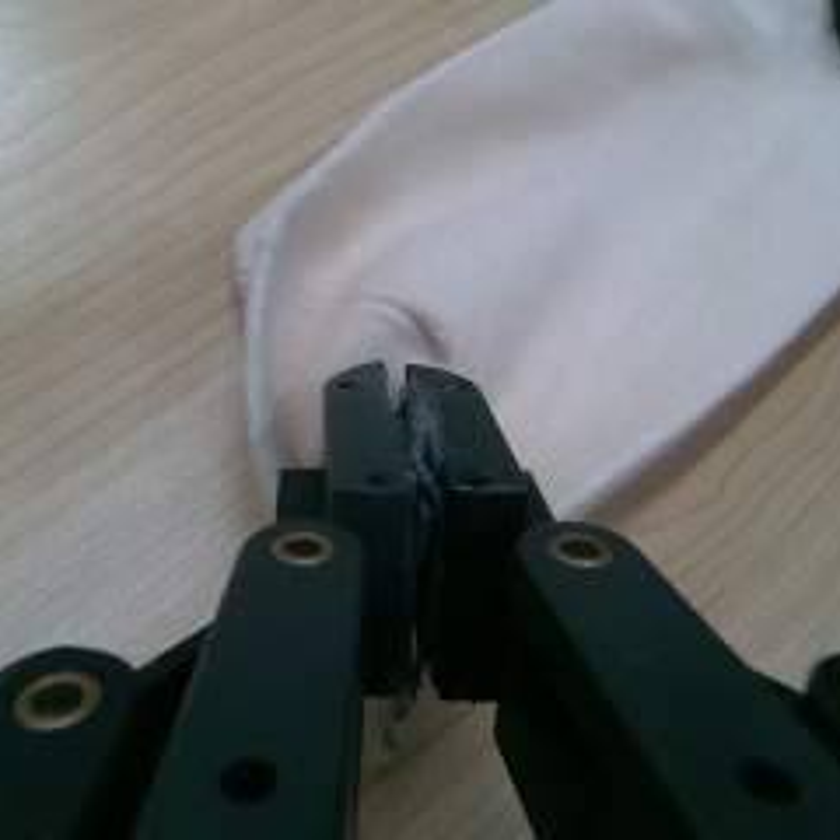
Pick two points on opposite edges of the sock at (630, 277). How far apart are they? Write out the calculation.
Actual size ≈ 7.5 cm
Edge pixels: (459, 57), (723, 397)
Apparent size = √((723 − 459)² + (397 − 57)²) = 430 px
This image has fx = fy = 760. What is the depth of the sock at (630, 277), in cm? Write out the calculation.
Depth = focal length × actual size / apparent size = 760 × 7.5 / 430 = 13.3 cm
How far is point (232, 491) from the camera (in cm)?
11.2
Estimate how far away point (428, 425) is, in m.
0.089
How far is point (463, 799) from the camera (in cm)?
9.5
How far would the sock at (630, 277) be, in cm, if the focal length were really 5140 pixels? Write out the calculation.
Depth = focal length × actual size / apparent size = 5140 × 7.5 / 430 = 89.7 cm
